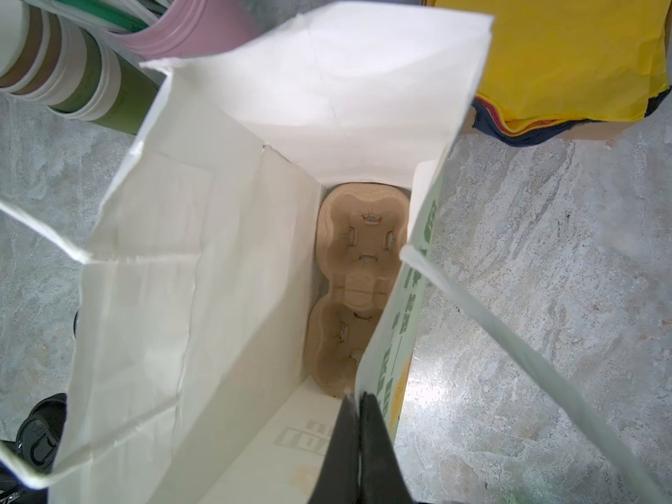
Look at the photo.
* **pixel (100,469) or pixel (501,100) farther away:** pixel (501,100)
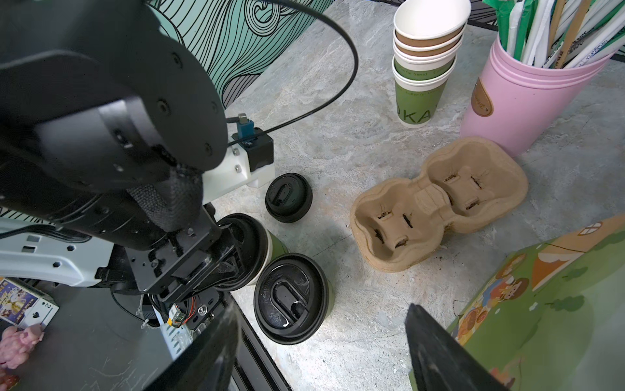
* **pixel (300,324) or pixel (88,306) farther away:** pixel (88,306)
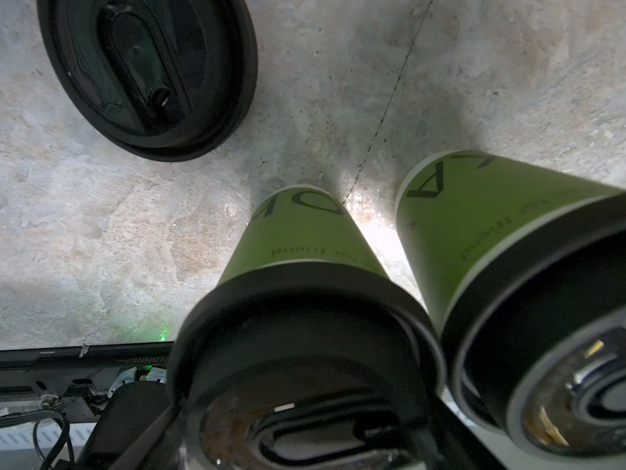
* **pixel (365,82) or pixel (75,367) farther away:** pixel (75,367)
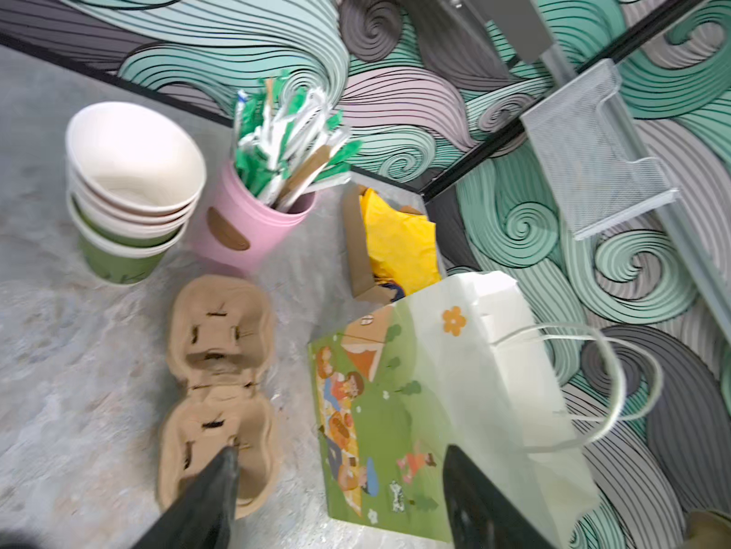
* **pixel (622,202) or pixel (534,136) farther away:** pixel (534,136)
